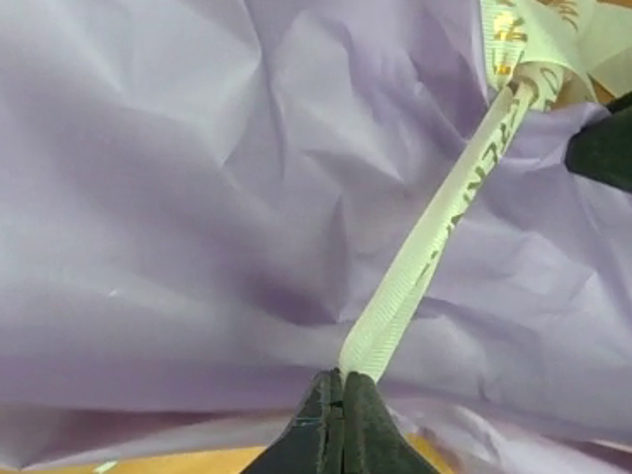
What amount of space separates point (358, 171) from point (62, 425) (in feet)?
0.34

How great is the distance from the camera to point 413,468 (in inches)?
3.60

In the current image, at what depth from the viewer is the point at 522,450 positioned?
212 mm

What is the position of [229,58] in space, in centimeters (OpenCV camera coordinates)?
(-2.2, -4.5, 19.4)

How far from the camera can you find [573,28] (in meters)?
0.26

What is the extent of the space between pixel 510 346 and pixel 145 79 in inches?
4.97

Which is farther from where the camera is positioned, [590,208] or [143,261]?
[590,208]

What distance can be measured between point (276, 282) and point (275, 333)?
1.4 centimetres

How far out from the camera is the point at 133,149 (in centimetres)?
19.0

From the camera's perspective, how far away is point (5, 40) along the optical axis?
0.609 feet

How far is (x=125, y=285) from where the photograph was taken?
7.54 inches

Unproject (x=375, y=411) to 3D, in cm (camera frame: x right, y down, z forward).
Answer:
(1.0, 2.8, 11.6)

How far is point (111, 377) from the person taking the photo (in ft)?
0.63

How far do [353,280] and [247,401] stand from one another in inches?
1.68

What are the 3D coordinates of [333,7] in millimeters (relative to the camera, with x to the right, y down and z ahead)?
(5, -60, 199)

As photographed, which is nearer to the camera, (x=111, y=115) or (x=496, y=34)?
(x=111, y=115)

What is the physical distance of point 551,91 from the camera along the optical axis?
0.716 feet

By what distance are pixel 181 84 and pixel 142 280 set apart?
0.05 meters

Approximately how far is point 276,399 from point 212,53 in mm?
91

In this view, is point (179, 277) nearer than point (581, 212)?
Yes

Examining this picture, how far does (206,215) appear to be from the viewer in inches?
7.61
